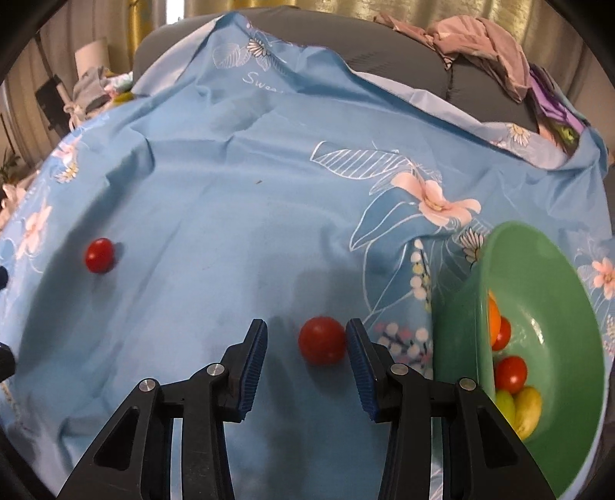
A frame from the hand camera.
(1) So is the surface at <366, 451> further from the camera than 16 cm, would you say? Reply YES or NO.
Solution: NO
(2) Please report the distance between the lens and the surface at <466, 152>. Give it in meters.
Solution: That's 0.319 m.
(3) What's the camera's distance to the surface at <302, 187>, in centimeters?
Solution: Close to 20.7 cm.
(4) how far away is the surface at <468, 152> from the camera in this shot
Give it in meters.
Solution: 0.320 m from the camera.
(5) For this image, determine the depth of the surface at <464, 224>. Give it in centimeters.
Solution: Roughly 17.1 cm from the viewpoint.
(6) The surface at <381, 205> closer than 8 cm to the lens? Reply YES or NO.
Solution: NO
